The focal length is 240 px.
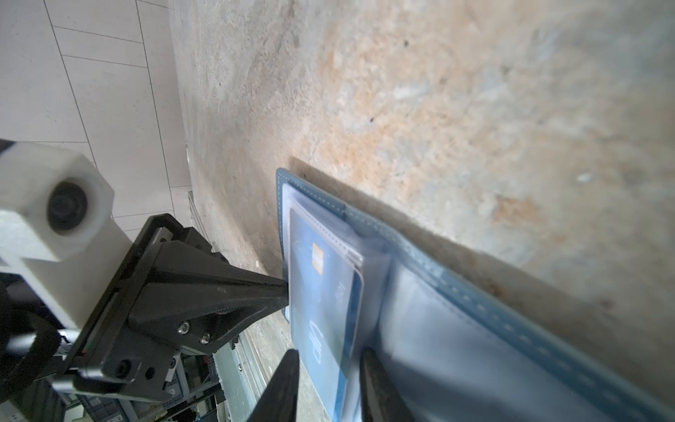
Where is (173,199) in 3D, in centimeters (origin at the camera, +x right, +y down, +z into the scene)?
(-38.3, -6.6, 60.0)

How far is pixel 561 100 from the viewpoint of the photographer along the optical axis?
0.04 meters

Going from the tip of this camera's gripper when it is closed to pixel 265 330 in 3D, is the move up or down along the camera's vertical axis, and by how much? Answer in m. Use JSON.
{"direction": "down", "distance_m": 0.045}

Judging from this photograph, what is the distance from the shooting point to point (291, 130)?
12.9cm

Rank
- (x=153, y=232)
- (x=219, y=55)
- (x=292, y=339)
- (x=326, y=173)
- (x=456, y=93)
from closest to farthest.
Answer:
(x=456, y=93), (x=326, y=173), (x=292, y=339), (x=153, y=232), (x=219, y=55)

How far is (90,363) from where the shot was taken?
4.25 inches

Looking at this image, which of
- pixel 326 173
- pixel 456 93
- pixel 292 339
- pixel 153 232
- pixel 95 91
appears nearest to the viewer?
pixel 456 93

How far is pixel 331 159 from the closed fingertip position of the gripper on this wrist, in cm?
7.9

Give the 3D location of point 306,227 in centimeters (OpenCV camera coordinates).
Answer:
(-0.8, 0.0, 10.2)

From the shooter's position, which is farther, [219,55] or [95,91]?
[95,91]

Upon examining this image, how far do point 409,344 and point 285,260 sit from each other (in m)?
0.09

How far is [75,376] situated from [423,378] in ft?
0.49

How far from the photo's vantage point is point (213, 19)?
20.6 centimetres

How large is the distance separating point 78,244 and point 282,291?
0.09 metres

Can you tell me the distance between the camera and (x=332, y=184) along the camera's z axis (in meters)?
0.11

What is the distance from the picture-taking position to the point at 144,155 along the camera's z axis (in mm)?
529

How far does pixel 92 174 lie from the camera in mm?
103

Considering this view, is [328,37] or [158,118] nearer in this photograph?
[328,37]

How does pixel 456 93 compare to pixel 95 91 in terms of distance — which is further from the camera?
pixel 95 91

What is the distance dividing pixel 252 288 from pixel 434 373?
10.1 cm

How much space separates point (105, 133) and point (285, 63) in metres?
0.56

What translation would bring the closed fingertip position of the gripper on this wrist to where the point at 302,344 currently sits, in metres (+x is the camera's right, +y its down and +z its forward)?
(-0.012, 0.010, 0.037)

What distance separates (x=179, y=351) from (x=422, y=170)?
17.9 cm

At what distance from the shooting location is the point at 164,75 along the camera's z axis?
19.15 inches

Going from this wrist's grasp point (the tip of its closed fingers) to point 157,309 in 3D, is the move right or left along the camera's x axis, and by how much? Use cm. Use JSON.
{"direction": "left", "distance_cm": 8.6}

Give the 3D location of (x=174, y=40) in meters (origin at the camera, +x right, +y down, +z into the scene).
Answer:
(-0.254, -0.294, 0.399)

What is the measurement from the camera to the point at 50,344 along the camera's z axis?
136mm
